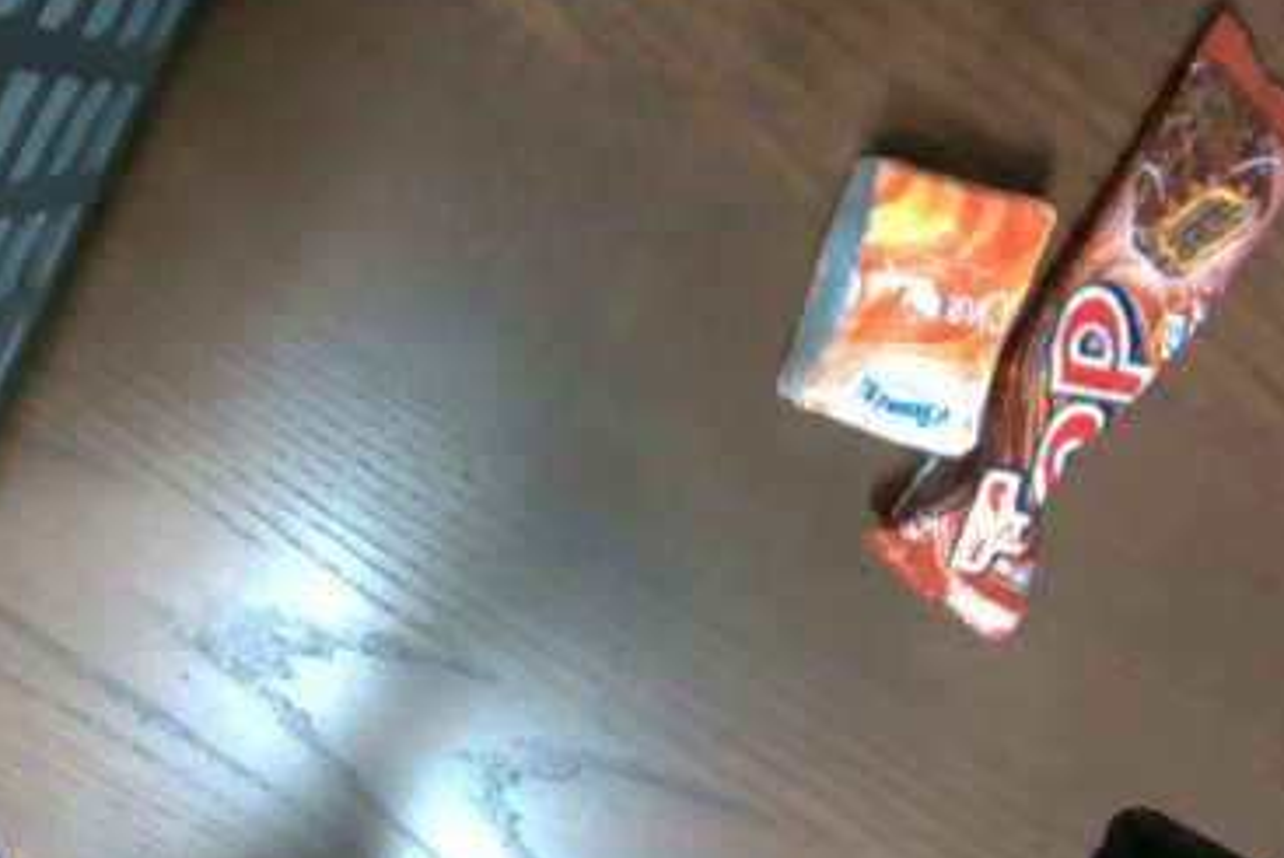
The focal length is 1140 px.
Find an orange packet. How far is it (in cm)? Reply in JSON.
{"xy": [932, 246], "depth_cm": 30.8}
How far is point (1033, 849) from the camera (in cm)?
37.9
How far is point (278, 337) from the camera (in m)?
0.360
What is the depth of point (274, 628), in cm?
38.2
